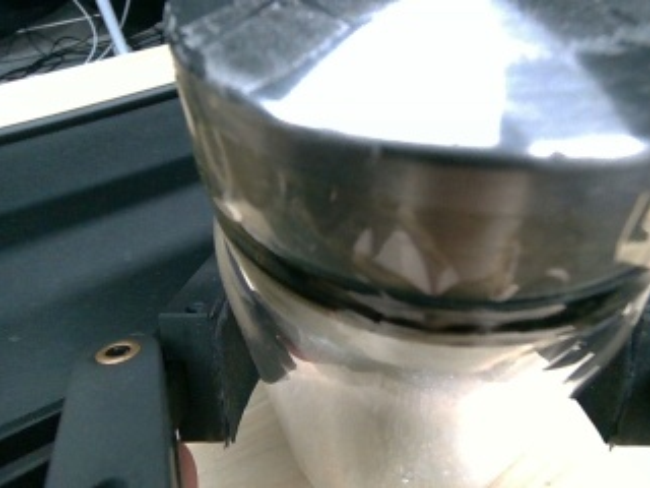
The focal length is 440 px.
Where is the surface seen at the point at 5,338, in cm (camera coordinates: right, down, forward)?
(-11.5, 3.4, 16.9)

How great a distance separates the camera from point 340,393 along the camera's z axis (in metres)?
0.07

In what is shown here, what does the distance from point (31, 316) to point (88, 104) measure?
17.9 cm

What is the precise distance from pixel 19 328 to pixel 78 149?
113mm

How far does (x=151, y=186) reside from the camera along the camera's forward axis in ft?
0.74

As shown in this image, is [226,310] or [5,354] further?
[5,354]

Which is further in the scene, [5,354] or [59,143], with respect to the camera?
[59,143]

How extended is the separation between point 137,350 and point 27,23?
7.168ft

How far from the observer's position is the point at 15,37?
5.813ft

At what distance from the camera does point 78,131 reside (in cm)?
26.0

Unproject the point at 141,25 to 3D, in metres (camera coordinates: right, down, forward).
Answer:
(-0.643, -0.769, 1.606)

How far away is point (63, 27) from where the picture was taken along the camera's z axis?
1832mm

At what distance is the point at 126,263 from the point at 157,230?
2.0cm

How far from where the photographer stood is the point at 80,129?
0.26 meters

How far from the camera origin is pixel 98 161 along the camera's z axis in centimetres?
24.1

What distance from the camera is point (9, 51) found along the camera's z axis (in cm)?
179.3

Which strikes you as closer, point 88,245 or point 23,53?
point 88,245

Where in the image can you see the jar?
(441, 204)
